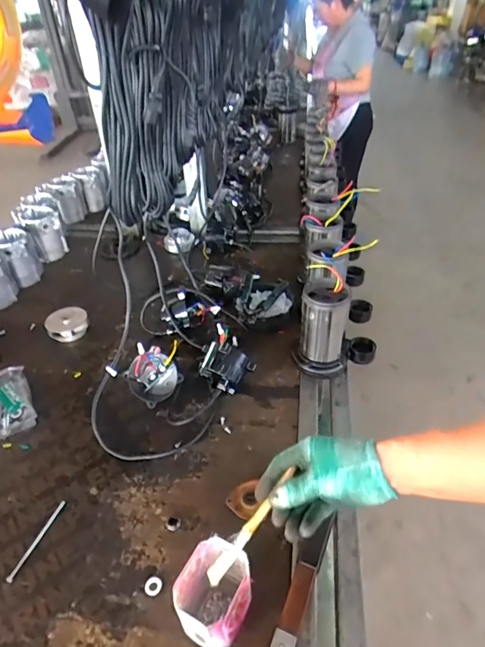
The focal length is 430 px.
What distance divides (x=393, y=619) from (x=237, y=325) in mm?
966

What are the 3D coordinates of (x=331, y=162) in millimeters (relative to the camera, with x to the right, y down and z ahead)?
(281, -511, 1367)

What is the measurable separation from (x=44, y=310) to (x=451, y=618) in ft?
4.647

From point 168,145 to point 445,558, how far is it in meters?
1.362

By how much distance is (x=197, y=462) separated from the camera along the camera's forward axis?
75.7 cm

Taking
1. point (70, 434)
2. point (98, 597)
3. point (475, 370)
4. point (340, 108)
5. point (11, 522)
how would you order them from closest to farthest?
1. point (98, 597)
2. point (11, 522)
3. point (70, 434)
4. point (475, 370)
5. point (340, 108)

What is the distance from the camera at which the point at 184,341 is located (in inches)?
37.99

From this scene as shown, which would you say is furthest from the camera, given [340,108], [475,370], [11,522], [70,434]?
[340,108]

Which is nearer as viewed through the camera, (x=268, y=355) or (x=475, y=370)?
(x=268, y=355)

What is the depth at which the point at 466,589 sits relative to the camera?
4.128ft

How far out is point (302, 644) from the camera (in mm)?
531

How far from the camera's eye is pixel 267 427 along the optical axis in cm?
80.0

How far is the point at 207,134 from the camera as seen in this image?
1078mm

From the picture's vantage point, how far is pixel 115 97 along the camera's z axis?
0.621 metres

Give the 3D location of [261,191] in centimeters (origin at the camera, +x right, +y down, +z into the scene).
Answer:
(6.8, -46.9, 152.9)

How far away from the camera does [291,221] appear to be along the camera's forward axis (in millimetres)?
1528

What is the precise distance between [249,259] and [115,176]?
607 millimetres

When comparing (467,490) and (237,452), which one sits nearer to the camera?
(467,490)

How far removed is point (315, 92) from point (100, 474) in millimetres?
2119

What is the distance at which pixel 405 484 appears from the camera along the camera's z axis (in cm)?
46.6

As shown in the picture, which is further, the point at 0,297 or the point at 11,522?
the point at 0,297

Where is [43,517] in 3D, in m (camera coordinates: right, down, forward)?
(-0.316, 0.308, 0.683)

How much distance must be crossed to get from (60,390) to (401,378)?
147.5 centimetres
